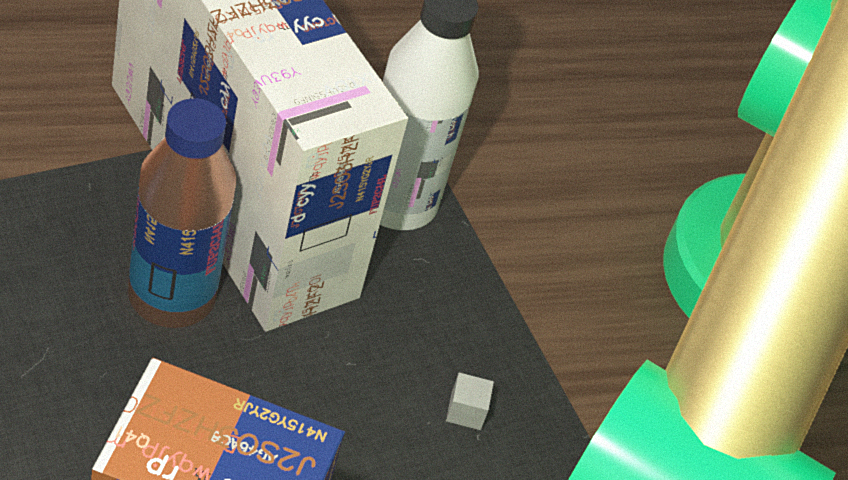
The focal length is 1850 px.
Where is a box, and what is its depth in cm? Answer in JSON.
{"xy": [278, 136], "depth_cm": 95.4}
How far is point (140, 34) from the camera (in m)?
1.080
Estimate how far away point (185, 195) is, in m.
0.960
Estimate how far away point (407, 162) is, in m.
1.073
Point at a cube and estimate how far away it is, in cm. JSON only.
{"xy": [469, 401], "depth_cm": 102.5}
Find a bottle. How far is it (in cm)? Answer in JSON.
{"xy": [431, 106], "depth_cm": 103.6}
